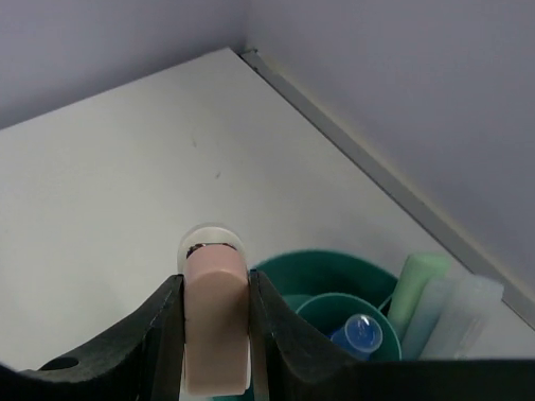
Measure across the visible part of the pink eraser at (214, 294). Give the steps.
True span ≈ 6.2 cm
Endpoints: (211, 225), (220, 395)
Span in the image = √((220 - 211)² + (395 - 225)²) = 170 px
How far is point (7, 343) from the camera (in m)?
0.327
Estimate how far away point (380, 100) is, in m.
0.442
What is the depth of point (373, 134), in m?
0.470
